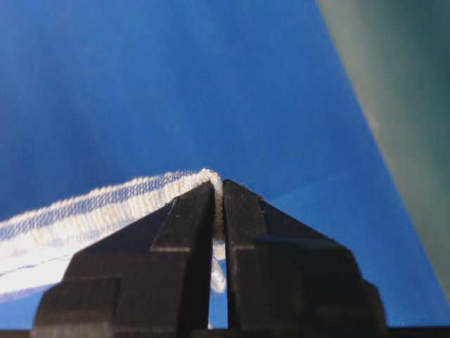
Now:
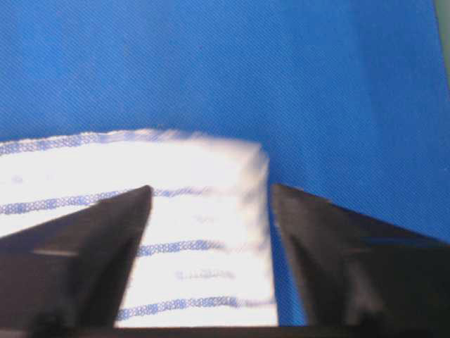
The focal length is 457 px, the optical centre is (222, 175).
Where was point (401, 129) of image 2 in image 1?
[274, 13]
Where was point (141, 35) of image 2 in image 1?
out of view
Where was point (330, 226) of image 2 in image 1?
on the gripper
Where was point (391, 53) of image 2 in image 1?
out of view
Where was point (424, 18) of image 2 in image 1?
out of view
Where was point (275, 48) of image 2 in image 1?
out of view
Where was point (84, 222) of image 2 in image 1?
on the gripper
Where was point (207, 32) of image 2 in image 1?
out of view
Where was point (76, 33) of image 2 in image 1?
out of view
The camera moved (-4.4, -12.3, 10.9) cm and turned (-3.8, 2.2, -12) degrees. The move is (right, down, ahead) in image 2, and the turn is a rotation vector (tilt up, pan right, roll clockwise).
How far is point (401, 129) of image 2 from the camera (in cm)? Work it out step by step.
In image 1: (274, 13)
Lens distortion: small
Corrected for the turn = (274, 13) rotated by (3.8, -2.2, 12) degrees = (294, -8)
Parallax in y = -8 - 129 = -137 px
Pixels from centre = -8 - 175 = -183 px
Depth = (focal length * move down - pixels from centre * move ahead) / parallax = (457 * (-12.3) - (-183) * 10.9) / (-137) = (-5621.1 - (-1994.7)) / (-137) = -3626.4 / (-137) = 26.5 cm
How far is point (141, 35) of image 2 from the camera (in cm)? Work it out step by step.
In image 1: out of view, so can't triangulate
Depth by eye ~ 23.3 cm
